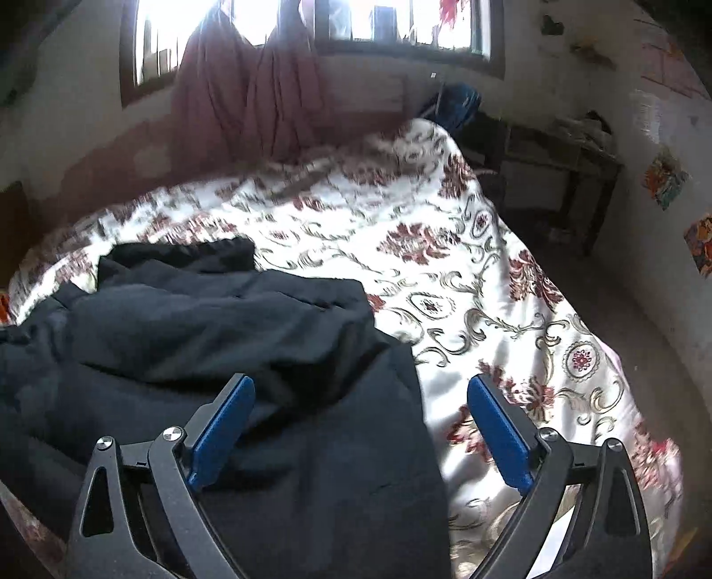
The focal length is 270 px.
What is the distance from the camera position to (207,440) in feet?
0.227

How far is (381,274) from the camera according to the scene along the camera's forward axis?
465mm

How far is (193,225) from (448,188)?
70.7 cm

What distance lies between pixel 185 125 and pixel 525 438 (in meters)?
1.289

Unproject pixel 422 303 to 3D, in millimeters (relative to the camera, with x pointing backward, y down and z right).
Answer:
(-409, 5, 97)

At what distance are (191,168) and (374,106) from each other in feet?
2.683

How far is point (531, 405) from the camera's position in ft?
0.951

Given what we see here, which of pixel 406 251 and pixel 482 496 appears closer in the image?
pixel 482 496

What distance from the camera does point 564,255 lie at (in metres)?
1.346

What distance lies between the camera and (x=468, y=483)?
206mm

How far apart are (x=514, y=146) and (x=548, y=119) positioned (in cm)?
76.5

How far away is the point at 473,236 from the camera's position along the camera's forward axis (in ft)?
1.870

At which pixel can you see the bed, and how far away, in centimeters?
[489, 285], 47.2 centimeters

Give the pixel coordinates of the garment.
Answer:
(222, 321)

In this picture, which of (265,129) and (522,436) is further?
(265,129)

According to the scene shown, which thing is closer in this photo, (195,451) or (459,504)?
(195,451)

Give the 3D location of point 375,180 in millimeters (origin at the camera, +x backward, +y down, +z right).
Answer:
(-795, -375, 53)

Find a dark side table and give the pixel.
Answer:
(545, 151)

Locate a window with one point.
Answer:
[311,22]

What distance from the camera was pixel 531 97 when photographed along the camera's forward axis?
954mm

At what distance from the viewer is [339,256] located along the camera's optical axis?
19.73 inches
